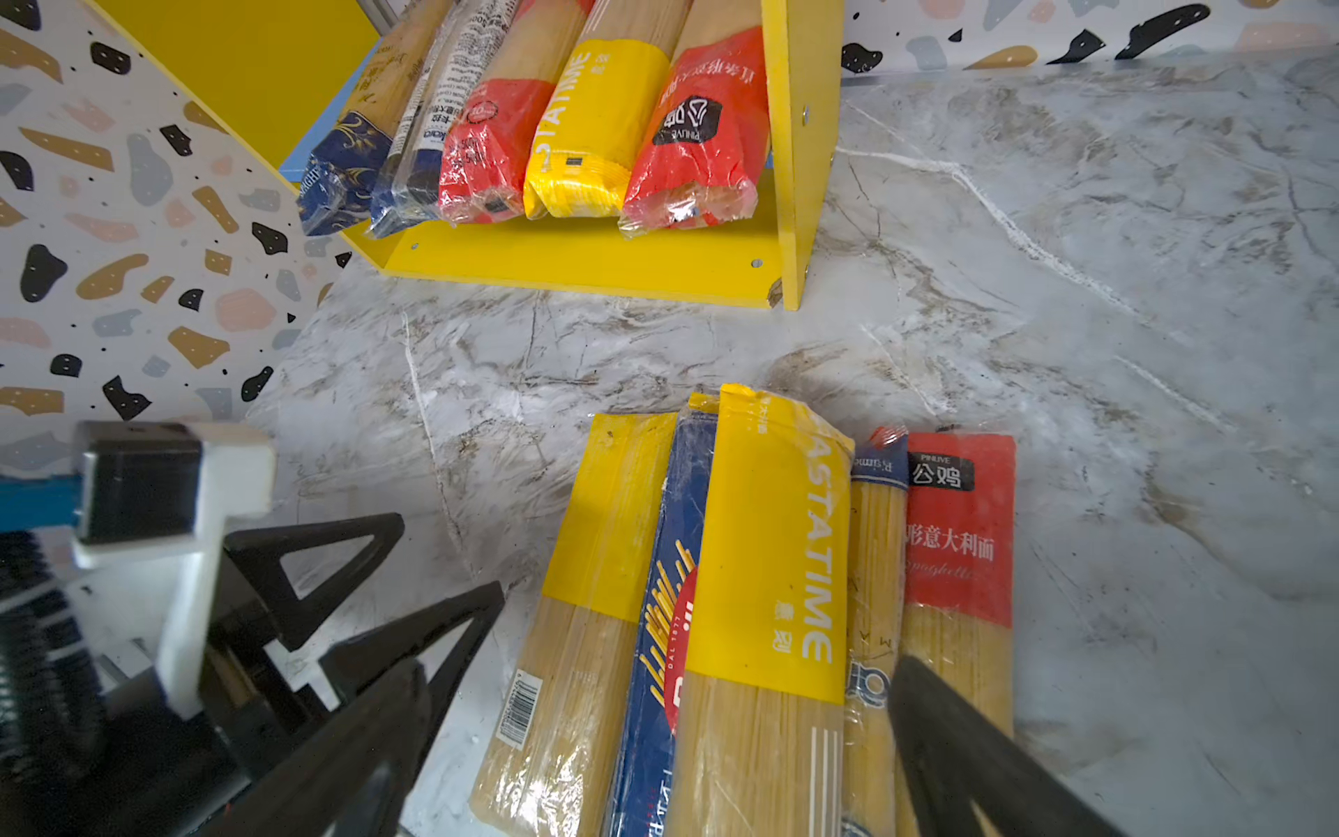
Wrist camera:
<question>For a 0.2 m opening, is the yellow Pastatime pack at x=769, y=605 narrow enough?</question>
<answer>yes</answer>
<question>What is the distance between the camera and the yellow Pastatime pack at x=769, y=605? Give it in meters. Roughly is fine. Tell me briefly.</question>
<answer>The yellow Pastatime pack at x=769, y=605 is at a depth of 0.24 m.</answer>
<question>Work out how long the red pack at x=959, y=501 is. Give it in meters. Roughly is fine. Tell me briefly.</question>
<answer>The length of the red pack at x=959, y=501 is about 0.10 m.</answer>
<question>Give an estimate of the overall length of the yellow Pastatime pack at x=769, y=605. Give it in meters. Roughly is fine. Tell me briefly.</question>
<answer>The overall length of the yellow Pastatime pack at x=769, y=605 works out to 0.14 m.</answer>
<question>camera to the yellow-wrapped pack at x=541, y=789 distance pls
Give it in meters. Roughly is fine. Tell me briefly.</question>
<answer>The camera is separated from the yellow-wrapped pack at x=541, y=789 by 0.28 m.</answer>
